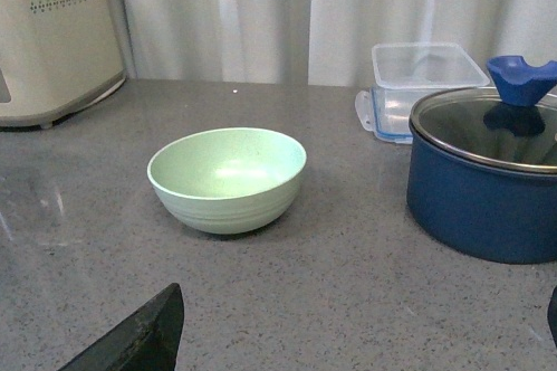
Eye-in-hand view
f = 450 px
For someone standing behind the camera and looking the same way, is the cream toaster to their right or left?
Left.

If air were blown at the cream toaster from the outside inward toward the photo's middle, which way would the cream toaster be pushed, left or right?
Right.

